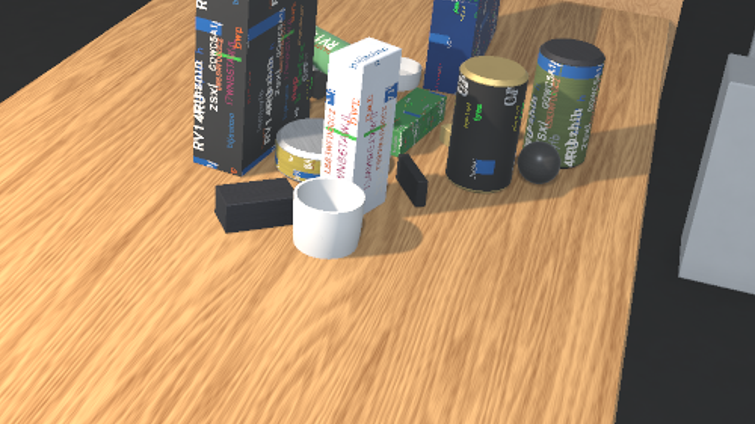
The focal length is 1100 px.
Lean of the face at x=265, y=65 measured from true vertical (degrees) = 0 deg
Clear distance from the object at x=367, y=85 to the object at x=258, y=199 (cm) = 3 cm
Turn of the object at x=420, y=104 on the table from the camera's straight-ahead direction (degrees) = 24 deg
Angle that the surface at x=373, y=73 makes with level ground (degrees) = 90 deg
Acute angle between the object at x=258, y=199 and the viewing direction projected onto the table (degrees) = 64 deg
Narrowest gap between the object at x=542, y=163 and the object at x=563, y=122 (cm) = 1 cm
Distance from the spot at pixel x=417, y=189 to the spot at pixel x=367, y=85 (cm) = 13 cm
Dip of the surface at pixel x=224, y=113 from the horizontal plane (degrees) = 90 deg
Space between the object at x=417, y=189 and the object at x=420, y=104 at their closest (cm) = 4 cm
